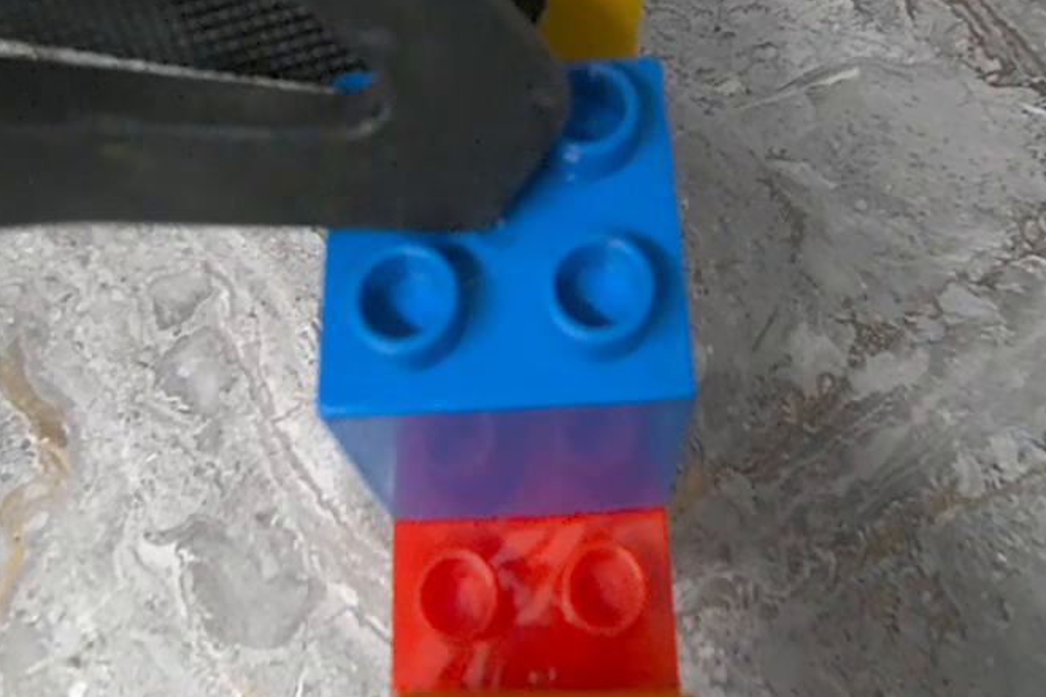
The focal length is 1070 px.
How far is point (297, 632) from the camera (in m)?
0.209
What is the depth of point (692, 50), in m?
0.258
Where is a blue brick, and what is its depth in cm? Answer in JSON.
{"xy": [510, 345], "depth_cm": 8.8}
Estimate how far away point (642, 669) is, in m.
0.103
